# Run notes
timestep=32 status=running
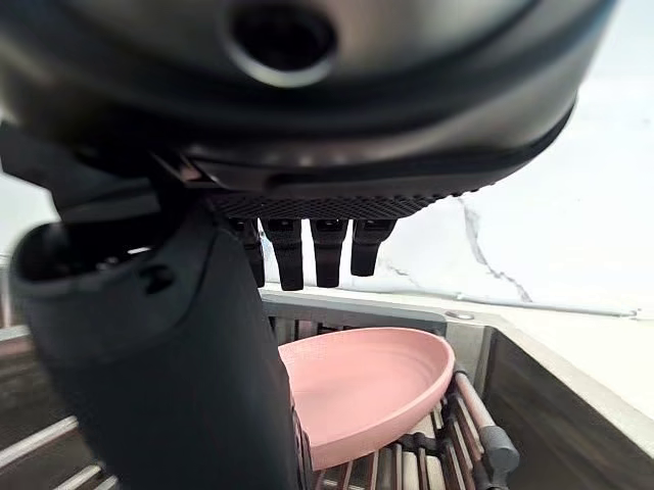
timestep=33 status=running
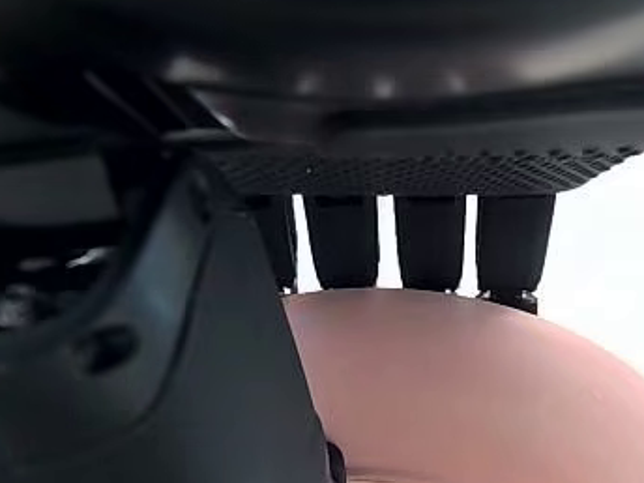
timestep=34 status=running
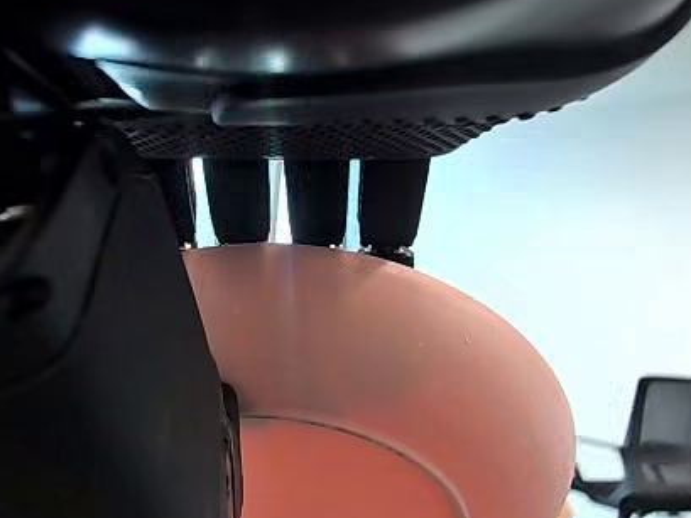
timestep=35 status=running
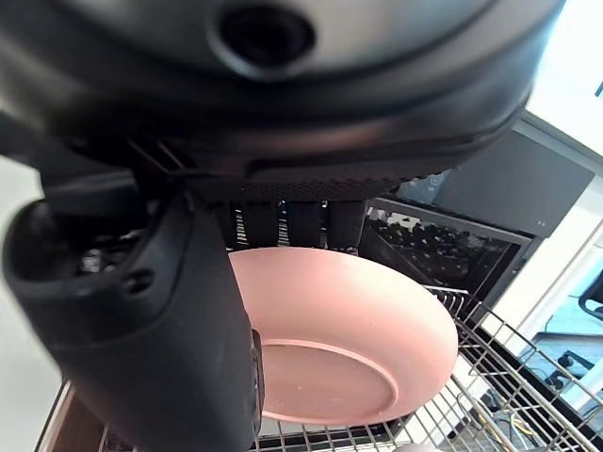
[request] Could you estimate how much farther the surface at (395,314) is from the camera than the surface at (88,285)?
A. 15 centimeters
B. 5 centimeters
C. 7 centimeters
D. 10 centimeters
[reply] C. 7 centimeters
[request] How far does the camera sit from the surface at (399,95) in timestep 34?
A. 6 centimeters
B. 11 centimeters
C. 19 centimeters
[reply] A. 6 centimeters
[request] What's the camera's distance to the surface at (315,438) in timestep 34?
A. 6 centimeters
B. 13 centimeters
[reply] B. 13 centimeters
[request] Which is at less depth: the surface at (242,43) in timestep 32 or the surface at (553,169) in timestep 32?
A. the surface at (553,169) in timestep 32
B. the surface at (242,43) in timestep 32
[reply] B. the surface at (242,43) in timestep 32
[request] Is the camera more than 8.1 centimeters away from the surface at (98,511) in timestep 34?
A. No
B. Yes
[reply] A. No
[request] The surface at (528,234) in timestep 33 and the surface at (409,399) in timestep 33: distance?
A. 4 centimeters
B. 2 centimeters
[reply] A. 4 centimeters
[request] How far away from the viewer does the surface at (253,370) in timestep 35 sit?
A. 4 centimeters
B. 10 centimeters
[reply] B. 10 centimeters
